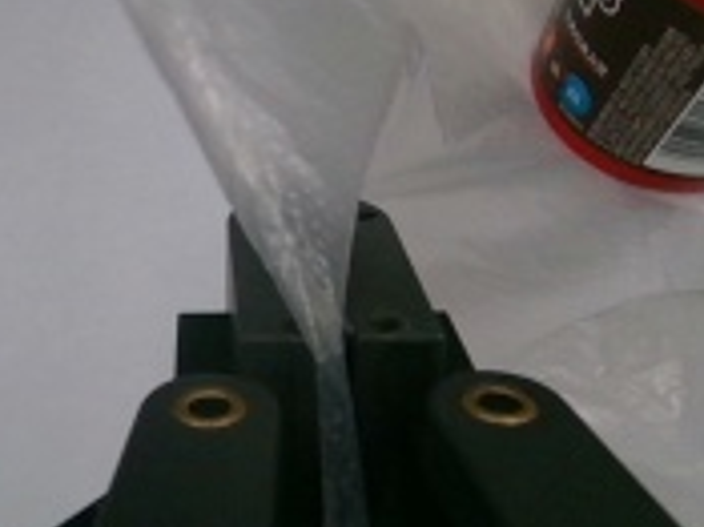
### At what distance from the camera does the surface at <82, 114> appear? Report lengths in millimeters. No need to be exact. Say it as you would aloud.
Two hundred seventeen millimetres.

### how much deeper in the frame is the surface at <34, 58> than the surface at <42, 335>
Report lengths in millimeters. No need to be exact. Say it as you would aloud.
Thirty-three millimetres.

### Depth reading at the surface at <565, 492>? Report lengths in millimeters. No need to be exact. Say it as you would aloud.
Sixty-five millimetres.

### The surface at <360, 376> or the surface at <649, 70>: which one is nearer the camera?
The surface at <360, 376>.

